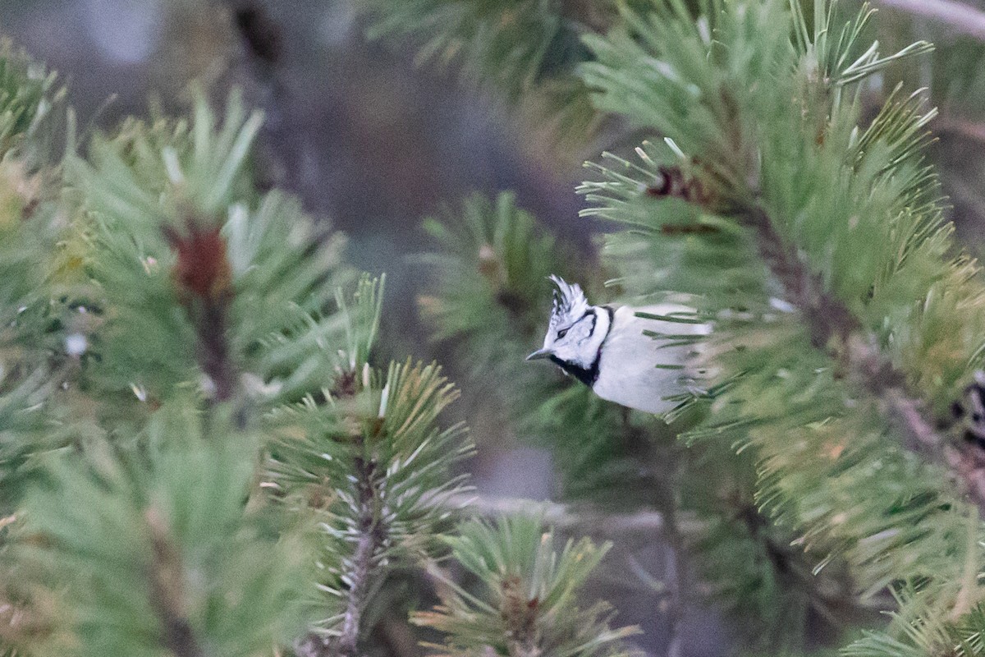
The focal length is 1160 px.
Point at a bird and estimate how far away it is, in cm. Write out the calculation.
Pixel: (620, 346)
Opposite edges: (547, 325), (684, 365)
Apparent span = sqrt((684 - 547)^2 + (365 - 325)^2) = 143 px
Physical span ≈ 5.6 cm
Depth = focal length * physical span / apparent span = 1160 * 5.6 / 143 = 45.4 cm
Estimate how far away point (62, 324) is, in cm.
37.3
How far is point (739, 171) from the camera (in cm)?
29.7
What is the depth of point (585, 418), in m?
0.543
